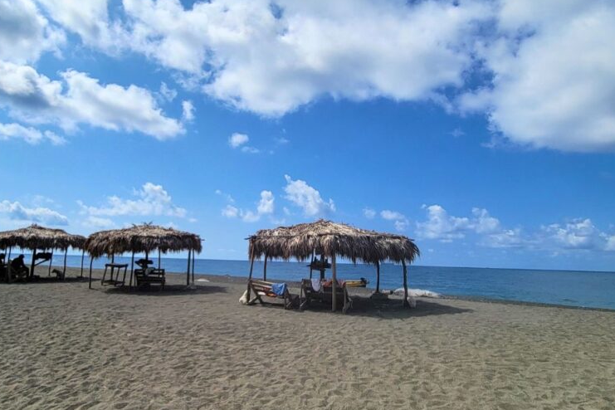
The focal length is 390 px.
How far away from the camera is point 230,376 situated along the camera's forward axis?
5.34 meters

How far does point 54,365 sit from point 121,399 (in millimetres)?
1782

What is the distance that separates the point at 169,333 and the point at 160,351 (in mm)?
1341

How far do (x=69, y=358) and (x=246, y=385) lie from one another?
2.92 m

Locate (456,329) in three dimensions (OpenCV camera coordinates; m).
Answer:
(3.36, 2.86, 9.37)

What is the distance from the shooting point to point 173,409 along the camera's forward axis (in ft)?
13.9

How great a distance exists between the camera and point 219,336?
7.58 m

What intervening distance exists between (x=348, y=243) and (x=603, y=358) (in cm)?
592

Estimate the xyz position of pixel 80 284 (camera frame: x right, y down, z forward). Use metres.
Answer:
(-10.24, 3.60, 16.70)

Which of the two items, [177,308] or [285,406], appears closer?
[285,406]

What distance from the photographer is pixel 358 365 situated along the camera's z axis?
6.09 meters

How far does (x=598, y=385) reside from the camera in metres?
5.76

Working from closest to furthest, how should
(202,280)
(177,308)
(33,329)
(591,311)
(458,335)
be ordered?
(33,329) → (458,335) → (177,308) → (591,311) → (202,280)

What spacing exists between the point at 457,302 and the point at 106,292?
1362cm

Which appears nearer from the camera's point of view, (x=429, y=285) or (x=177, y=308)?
(x=177, y=308)

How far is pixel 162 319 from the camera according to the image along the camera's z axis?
354 inches

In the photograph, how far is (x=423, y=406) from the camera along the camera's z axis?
4669mm

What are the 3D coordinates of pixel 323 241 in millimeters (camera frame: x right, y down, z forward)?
(412, 1063, 11415)

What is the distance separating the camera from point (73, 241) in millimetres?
18462

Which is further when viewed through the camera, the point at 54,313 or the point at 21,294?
the point at 21,294

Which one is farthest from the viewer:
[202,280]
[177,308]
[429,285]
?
[429,285]

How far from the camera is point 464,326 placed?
32.5 feet

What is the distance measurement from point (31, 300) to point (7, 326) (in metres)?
4.24
